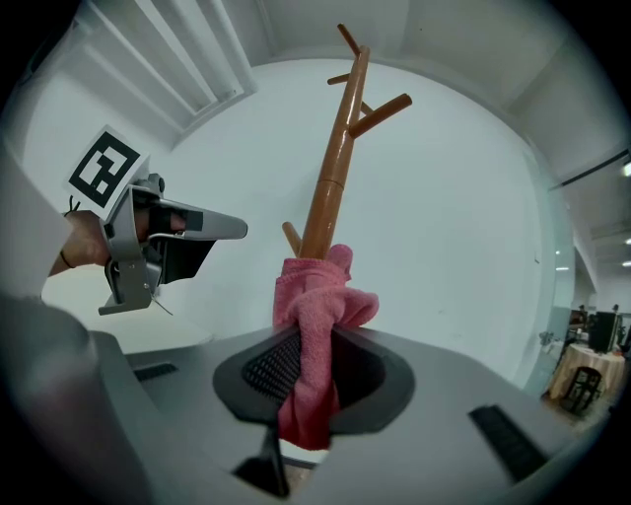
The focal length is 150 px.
(1) camera to the pink cloth near x=314, y=325 distance pls
(Unit: centimetres) Answer in JSON.
Solution: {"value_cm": 9.1}
(2) camera to the pole near x=329, y=168 distance pls
(Unit: centimetres) Answer in JSON.
Solution: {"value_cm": 15.3}
(3) camera to pixel x=389, y=169 distance pls
(Unit: centimetres) Answer in JSON.
Solution: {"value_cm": 45.0}
(4) camera to pixel x=383, y=266 distance pls
(Unit: centimetres) Answer in JSON.
Solution: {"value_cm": 41.8}
(5) camera to pixel x=372, y=344 distance pls
(Unit: centimetres) Answer in JSON.
Solution: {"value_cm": 6.8}
(6) camera to pixel x=204, y=184 distance pls
(Unit: centimetres) Answer in JSON.
Solution: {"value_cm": 52.5}
(7) Pixel x=208, y=239 — depth? (Unit: centimetres) Answer in JSON.
Solution: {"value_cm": 12.8}
(8) What depth would a depth sensor at the camera report for pixel x=409, y=153? (Unit: centimetres) Answer in JSON.
Solution: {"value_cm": 44.9}
